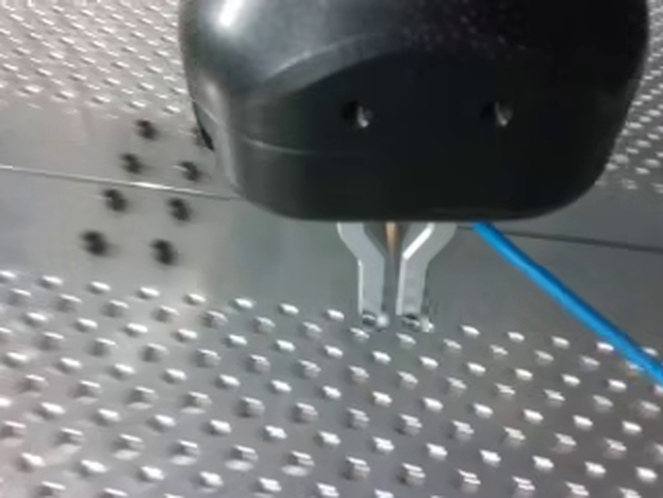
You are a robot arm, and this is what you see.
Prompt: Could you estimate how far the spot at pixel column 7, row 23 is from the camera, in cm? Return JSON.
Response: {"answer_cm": 41.9}

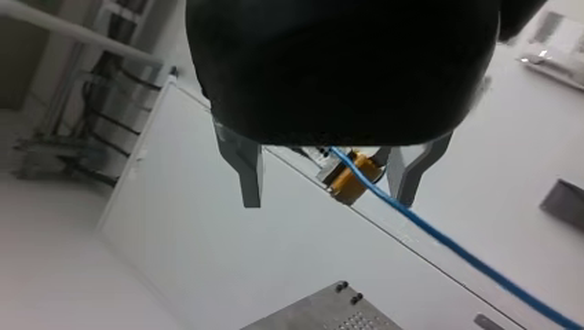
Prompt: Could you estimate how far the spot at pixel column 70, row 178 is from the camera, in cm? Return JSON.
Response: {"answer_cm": 195.8}

